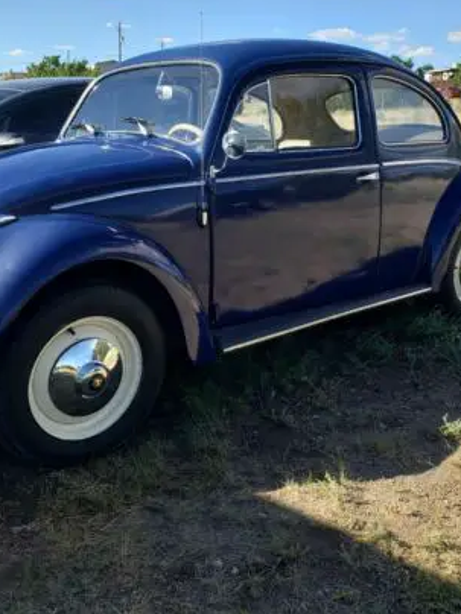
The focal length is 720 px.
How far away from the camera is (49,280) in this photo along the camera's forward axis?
279 cm

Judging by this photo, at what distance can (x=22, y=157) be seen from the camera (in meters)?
3.39

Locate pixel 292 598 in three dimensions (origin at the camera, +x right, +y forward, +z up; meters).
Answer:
(0.20, 2.38, -0.92)

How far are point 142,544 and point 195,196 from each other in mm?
1510

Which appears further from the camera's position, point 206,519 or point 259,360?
point 259,360

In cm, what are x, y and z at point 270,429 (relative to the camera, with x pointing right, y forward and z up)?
(19, 350, -58)

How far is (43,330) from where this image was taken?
113 inches

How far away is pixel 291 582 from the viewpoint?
2.45 meters

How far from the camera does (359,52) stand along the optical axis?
419 centimetres

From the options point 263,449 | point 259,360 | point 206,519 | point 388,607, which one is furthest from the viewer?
point 259,360

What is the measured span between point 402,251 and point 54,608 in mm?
2853

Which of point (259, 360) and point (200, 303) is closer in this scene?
point (200, 303)

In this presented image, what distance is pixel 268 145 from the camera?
3621mm

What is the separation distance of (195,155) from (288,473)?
4.92 feet

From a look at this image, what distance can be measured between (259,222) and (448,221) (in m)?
1.59

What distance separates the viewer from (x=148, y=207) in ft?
10.4

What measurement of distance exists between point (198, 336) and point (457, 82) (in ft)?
207

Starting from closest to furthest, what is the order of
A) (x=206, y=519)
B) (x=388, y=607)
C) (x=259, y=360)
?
(x=388, y=607) → (x=206, y=519) → (x=259, y=360)

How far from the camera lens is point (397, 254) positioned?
4324 millimetres

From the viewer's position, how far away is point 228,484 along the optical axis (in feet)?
9.91

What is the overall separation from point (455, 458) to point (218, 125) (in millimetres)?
1892

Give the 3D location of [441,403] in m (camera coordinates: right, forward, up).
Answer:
(1.11, 3.79, -0.50)

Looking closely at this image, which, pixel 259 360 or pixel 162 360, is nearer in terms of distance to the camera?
pixel 162 360
